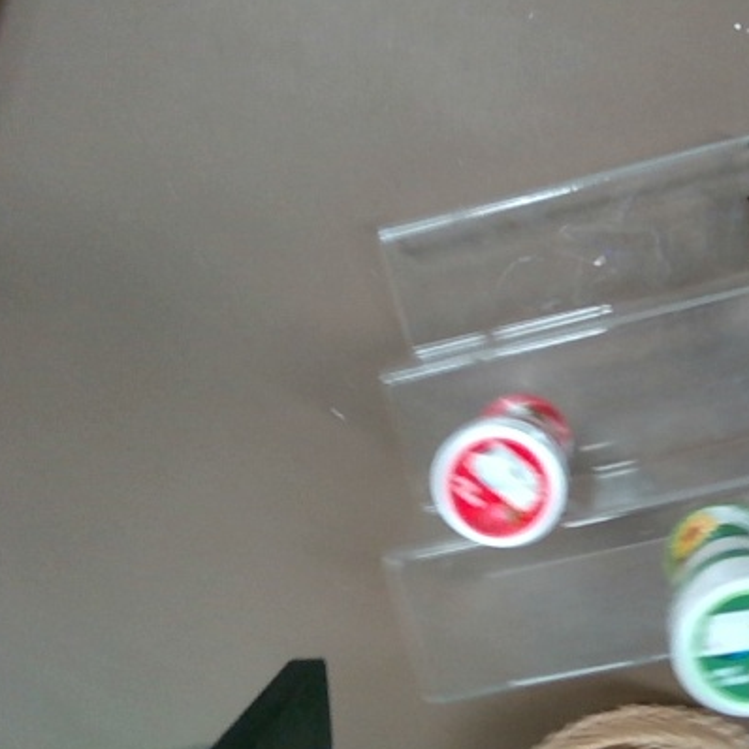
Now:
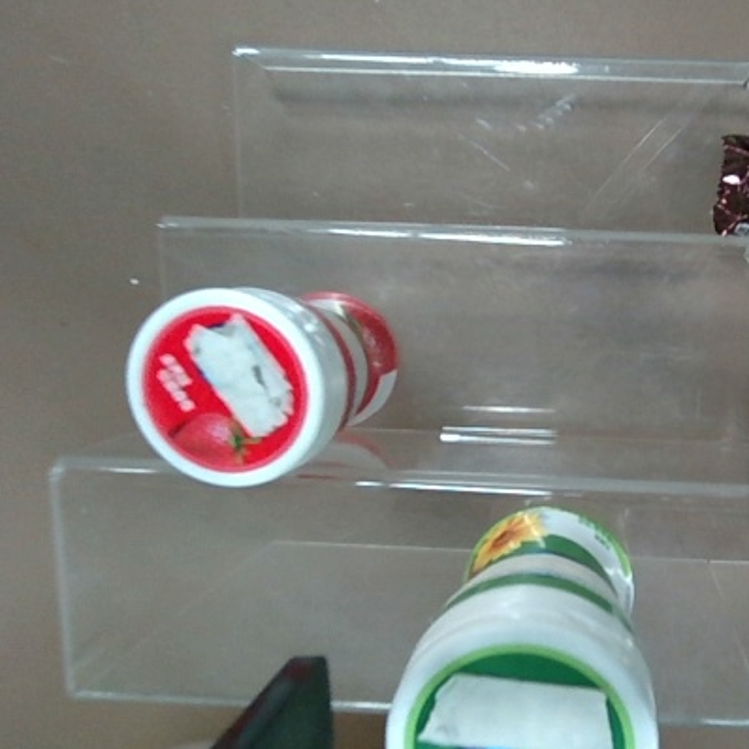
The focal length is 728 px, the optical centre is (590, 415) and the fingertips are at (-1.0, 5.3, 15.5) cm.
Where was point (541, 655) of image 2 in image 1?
out of view
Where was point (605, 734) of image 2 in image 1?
out of view
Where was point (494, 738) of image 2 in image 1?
[739, 645]
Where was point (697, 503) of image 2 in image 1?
out of view
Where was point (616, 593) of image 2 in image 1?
out of view
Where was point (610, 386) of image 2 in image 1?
[719, 407]
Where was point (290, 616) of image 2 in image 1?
[561, 617]
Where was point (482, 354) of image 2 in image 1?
[624, 409]
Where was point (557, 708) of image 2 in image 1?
out of view
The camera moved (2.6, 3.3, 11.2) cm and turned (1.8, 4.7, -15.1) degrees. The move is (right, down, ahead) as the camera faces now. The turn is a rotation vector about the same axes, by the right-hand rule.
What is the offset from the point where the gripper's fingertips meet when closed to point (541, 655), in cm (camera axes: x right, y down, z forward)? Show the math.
In image 1: out of view, so can't triangulate
Estimated depth ≈ 14.3 cm
Right of the camera = (x − centre x) × depth ÷ focal length = (541 − 590) × 14.3 ÷ 728 = -1.0 cm
Down from the camera = (y − centre y) × depth ÷ focal length = (655 − 415) × 14.3 ÷ 728 = 4.7 cm
Offset = (right, down, depth) − fingertips = (-1.0, 4.7, 14.3) − (-1.0, 5.3, 15.5) = (0.0, -0.6, -1.2) cm
Would the fingertips close on that exact spot? yes
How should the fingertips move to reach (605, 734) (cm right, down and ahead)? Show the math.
In image 1: out of view, so can't triangulate
Estimated depth ≈ 14.2 cm
Right of the camera = (x − centre x) × depth ÷ focal length = (605 − 590) × 14.2 ÷ 728 = 0.3 cm
Down from the camera = (y − centre y) × depth ÷ focal length = (734 − 415) × 14.2 ÷ 728 = 6.2 cm
Offset = (right, down, depth) − fingertips = (0.3, 6.2, 14.2) − (-1.0, 5.3, 15.5) = (1.3, 0.9, -1.3) cm
Would the fingertips close on that exact spot? yes
